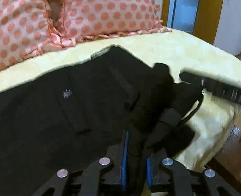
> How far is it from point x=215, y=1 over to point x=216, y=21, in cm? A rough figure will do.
26cm
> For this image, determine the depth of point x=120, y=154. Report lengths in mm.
85mm
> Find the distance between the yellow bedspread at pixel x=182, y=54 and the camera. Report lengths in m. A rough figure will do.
0.36m
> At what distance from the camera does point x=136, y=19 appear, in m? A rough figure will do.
0.46m
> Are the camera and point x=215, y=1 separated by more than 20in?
yes
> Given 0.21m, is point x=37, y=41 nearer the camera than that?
no
